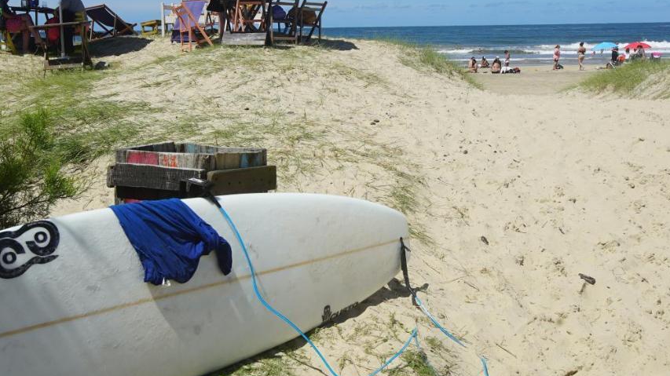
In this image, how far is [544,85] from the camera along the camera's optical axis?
1880 cm

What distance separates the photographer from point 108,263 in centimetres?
350

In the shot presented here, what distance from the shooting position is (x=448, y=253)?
5.77 meters

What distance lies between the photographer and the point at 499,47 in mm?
46860

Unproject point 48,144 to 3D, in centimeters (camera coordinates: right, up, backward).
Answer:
(-236, 36, -590)

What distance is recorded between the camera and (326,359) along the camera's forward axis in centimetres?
416

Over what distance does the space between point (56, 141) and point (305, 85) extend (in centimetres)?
348

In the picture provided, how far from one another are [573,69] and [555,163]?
840 inches

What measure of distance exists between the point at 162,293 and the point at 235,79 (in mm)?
5681

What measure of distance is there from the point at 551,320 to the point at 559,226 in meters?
1.28

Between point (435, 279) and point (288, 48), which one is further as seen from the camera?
point (288, 48)

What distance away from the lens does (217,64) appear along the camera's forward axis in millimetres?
9629

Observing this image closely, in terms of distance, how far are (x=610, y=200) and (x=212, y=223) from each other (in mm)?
4050

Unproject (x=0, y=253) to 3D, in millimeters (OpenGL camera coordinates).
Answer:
(-1482, -289, -3190)

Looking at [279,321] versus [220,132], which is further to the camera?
[220,132]

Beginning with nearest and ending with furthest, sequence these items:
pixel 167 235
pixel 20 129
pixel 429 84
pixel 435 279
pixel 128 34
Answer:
pixel 167 235, pixel 435 279, pixel 20 129, pixel 429 84, pixel 128 34

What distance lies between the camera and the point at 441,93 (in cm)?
1002

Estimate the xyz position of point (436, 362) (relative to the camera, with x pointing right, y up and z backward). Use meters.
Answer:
(0.60, -1.03, -4.37)

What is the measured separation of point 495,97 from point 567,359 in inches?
225

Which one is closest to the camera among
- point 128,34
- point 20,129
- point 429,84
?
point 20,129

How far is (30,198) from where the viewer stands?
419 cm

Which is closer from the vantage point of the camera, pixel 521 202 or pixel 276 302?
pixel 276 302

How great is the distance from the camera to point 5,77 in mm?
10000
